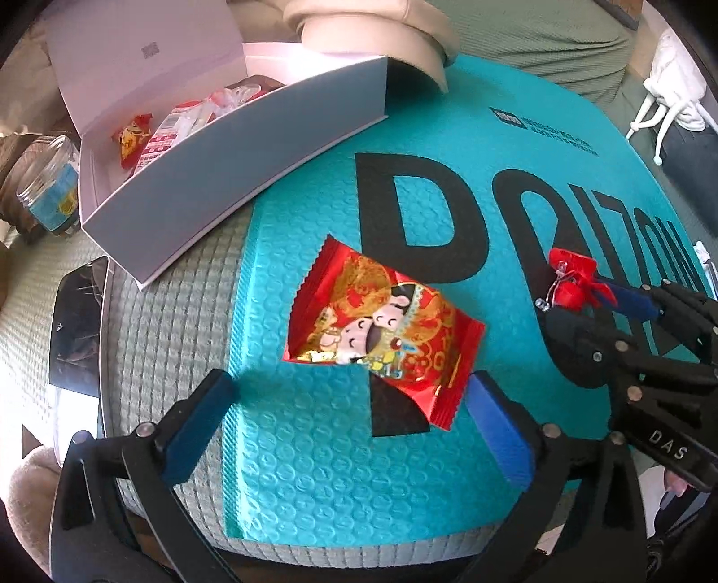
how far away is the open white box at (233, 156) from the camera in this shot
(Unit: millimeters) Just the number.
126
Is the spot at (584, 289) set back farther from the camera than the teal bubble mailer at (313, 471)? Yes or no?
Yes
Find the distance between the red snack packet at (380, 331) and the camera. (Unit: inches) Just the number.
3.9
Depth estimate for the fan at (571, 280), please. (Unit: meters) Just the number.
0.116
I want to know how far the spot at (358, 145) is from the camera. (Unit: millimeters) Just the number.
182
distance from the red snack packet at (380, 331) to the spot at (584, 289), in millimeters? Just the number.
119
